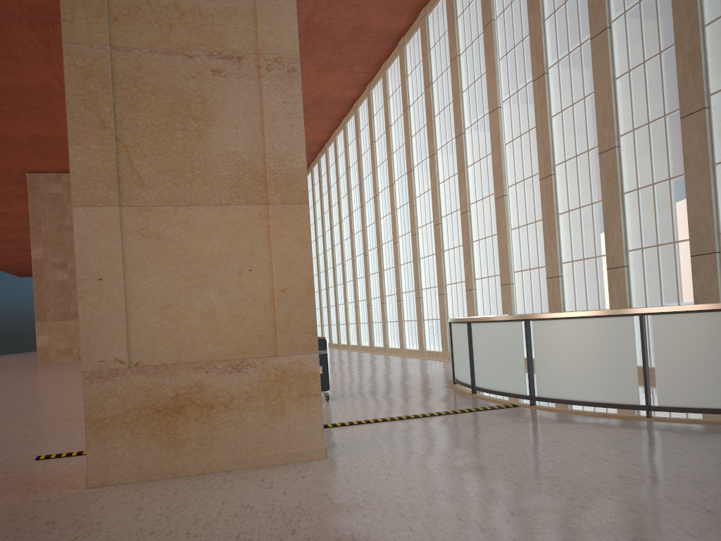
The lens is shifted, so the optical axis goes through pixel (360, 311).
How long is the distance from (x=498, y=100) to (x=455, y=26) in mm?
5619

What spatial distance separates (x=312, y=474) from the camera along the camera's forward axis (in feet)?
25.3

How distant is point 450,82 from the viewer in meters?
29.1

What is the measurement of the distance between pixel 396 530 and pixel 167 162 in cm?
551

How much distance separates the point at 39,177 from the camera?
56.9 m

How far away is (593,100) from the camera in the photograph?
19.2m

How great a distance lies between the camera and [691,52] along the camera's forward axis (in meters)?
15.3

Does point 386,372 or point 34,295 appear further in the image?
point 34,295

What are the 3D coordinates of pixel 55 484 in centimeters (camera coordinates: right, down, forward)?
(-395, 224, 809)

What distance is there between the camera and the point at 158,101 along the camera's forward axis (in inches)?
321

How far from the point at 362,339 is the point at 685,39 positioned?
33.3 meters

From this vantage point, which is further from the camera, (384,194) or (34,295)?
(34,295)

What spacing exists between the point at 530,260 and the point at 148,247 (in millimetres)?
17751

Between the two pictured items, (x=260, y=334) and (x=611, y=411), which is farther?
(x=611, y=411)

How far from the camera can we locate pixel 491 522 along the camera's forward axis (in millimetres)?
5513

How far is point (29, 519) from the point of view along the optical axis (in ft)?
21.5

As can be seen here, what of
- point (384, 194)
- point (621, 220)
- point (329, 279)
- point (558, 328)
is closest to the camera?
point (558, 328)

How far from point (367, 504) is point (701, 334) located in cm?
612

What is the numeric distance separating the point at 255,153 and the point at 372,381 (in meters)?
11.5

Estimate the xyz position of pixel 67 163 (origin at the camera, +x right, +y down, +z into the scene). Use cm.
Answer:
(-2566, -1294, 5465)

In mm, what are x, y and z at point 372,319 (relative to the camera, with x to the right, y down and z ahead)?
(861, 565, 43519)

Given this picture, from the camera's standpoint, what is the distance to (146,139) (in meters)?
8.11

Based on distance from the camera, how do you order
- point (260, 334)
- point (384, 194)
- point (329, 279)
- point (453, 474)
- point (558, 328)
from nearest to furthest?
point (453, 474) < point (260, 334) < point (558, 328) < point (384, 194) < point (329, 279)
